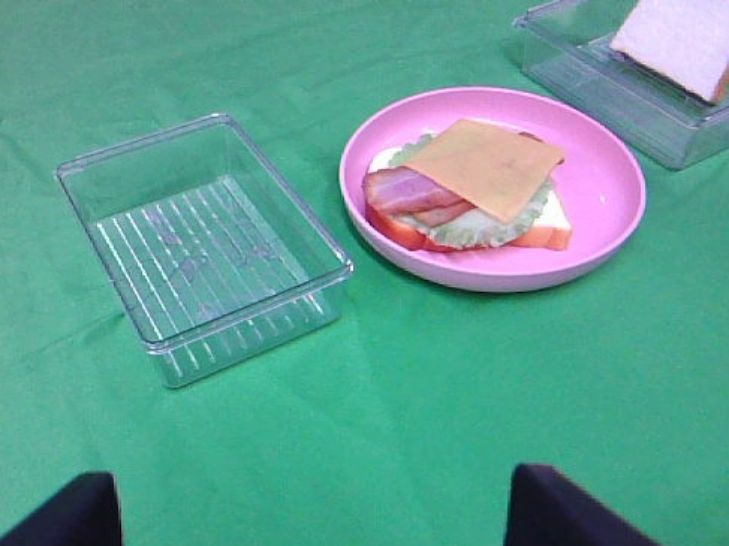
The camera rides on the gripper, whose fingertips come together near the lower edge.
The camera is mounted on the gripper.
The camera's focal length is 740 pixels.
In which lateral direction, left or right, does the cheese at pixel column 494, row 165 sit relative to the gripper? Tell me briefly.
The cheese at pixel column 494, row 165? right.

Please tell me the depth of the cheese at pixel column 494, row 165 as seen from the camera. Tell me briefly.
0.517 m, roughly.

